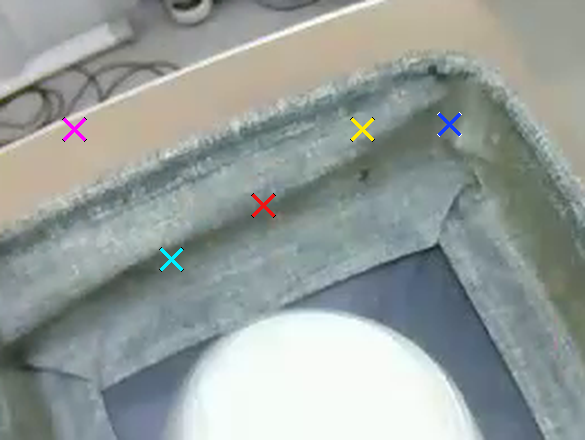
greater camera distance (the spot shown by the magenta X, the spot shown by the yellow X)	spot shown by the magenta X
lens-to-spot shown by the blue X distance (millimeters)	334
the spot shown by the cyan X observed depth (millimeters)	326
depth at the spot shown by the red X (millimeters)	327
